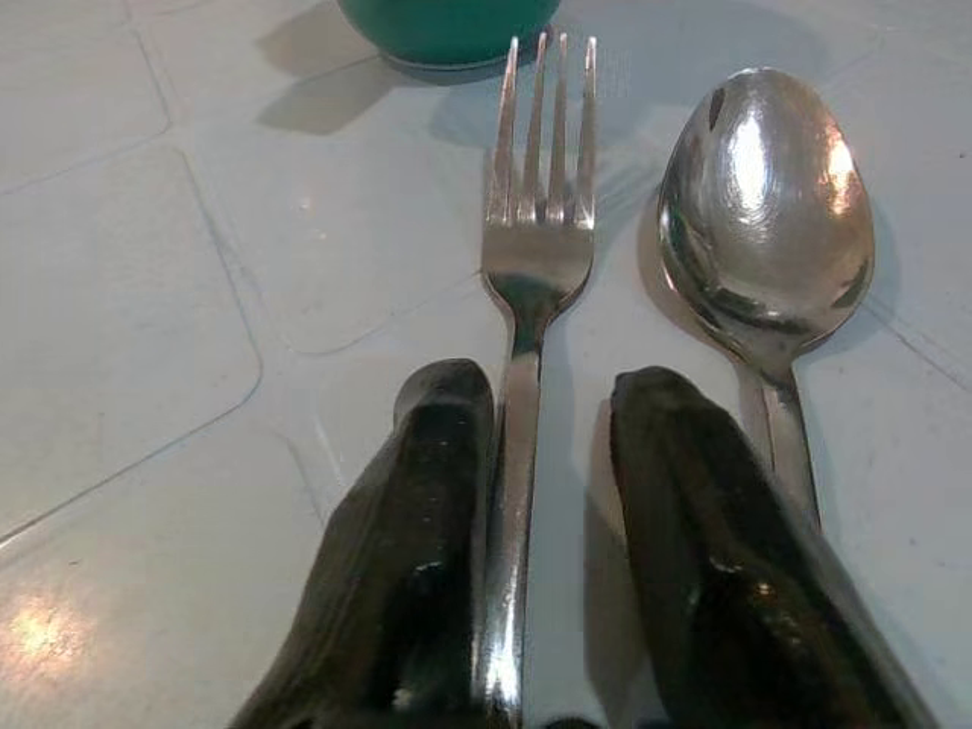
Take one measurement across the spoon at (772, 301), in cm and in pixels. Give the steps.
Real size ≈ 3.4 cm
Edges: (710, 333), (873, 252)
Apparent size = √((873 − 710)² + (333 − 252)²) = 182 px
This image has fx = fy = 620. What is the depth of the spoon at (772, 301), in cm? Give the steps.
Distance from the camera = focal length × real size ÷ apparent size = 620 × 3.4 ÷ 182 = 11.6 cm
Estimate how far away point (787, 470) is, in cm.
9.7
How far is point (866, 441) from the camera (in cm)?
10.2
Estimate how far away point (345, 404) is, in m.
0.11
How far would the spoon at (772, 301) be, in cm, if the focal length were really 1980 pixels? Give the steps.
Distance from the camera = focal length × real size ÷ apparent size = 1980 × 3.4 ÷ 182 = 37.0 cm
